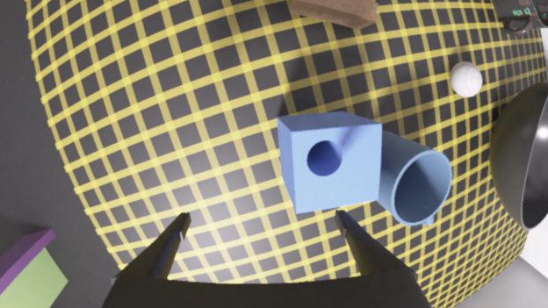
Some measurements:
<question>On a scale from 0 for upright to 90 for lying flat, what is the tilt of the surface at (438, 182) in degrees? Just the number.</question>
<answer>0</answer>
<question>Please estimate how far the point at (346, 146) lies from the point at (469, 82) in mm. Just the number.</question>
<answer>189</answer>
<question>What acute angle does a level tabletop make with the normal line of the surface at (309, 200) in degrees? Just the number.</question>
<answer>90</answer>
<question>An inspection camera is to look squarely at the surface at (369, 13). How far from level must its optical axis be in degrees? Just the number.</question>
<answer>89</answer>
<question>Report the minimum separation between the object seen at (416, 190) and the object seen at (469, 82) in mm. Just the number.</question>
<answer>95</answer>
